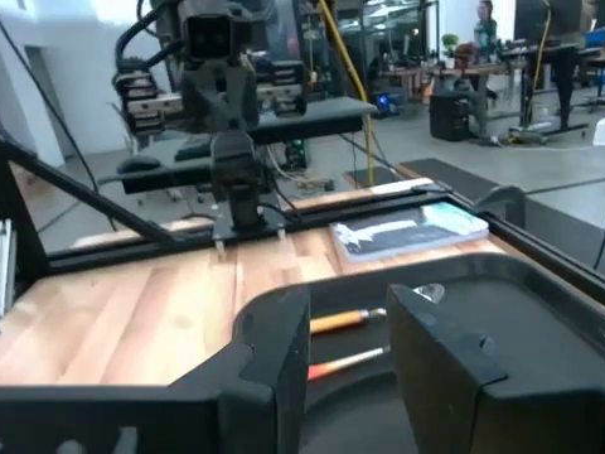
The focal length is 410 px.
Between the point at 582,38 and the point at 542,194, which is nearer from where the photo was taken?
the point at 542,194

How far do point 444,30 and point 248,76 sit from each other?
17.295 feet

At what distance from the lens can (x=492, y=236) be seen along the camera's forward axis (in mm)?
595

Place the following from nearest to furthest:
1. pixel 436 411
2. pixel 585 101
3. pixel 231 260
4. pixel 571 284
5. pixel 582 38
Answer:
pixel 436 411 < pixel 571 284 < pixel 231 260 < pixel 582 38 < pixel 585 101

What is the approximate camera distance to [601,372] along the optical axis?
0.332m

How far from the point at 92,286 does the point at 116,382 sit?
26.8 centimetres

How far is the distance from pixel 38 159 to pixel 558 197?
3.039m

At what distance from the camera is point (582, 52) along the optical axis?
3.733 m

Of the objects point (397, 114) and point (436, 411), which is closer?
point (436, 411)

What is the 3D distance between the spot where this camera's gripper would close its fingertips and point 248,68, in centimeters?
35.3

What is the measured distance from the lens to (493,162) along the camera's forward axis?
12.318 feet

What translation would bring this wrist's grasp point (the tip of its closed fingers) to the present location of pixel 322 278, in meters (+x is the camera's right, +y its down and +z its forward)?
(0.013, 0.051, 0.450)

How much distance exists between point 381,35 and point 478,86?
137.8 cm

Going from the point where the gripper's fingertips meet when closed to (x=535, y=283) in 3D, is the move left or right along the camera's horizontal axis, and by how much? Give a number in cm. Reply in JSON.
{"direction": "right", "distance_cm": 24.9}

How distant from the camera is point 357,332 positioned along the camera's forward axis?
0.432m

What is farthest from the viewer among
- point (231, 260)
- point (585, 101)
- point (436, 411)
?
point (585, 101)

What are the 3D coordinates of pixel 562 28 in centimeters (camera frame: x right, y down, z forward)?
(238.2, -181.7, 362.3)

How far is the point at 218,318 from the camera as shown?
500 mm

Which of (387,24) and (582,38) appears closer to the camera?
(582,38)

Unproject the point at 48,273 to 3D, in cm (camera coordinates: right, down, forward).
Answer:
(-43.3, 7.9, 70.5)

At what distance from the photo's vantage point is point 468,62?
449.9cm

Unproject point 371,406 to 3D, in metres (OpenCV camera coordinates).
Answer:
(0.055, 0.144, 0.324)

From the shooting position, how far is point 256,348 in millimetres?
69

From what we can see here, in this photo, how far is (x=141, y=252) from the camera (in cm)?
70.4

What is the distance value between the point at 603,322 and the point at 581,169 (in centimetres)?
352.5

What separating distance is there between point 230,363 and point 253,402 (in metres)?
0.018

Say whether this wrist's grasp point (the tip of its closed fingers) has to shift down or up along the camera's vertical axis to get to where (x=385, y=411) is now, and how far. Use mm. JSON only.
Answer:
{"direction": "down", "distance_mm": 130}
